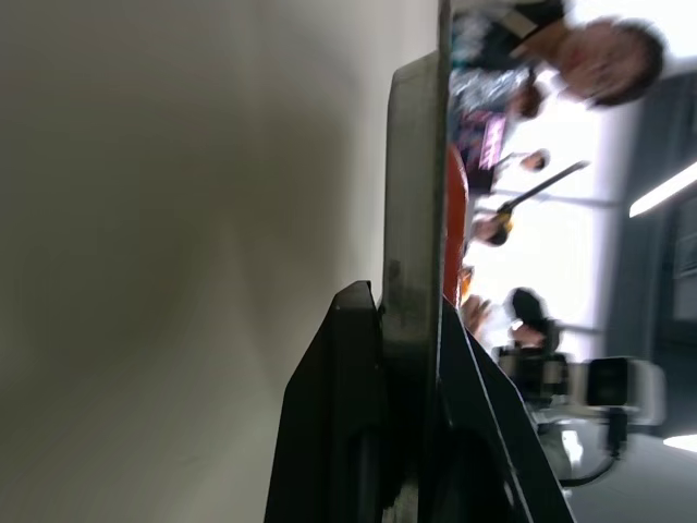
Input: Depth-wise, the point at x=263, y=68 or the point at x=650, y=72: which comes first?
Output: the point at x=263, y=68
Input: Estimate depth: the point at x=582, y=409. Measure in millimeters.
Output: 364 mm
Input: What's the range from the camera to the point at x=560, y=27 in millimeters?
Output: 910 mm
Input: From the camera, how far is the point at x=415, y=69 in millimeters?
Output: 65 mm
